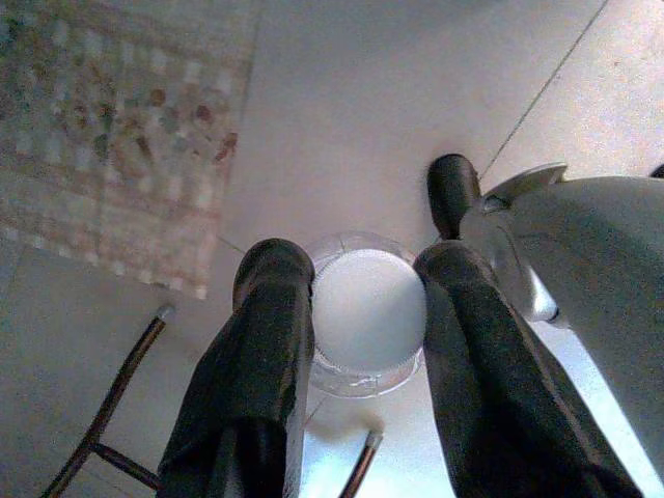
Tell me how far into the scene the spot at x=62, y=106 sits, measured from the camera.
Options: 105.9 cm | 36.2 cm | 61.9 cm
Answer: 61.9 cm
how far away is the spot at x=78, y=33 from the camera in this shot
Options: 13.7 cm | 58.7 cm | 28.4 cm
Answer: 58.7 cm
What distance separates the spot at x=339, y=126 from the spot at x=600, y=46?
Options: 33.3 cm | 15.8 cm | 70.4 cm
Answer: 33.3 cm
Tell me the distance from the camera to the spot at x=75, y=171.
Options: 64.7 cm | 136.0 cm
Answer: 64.7 cm
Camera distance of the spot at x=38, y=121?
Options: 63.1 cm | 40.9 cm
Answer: 63.1 cm
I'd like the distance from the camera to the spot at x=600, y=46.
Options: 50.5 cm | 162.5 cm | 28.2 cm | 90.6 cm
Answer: 50.5 cm
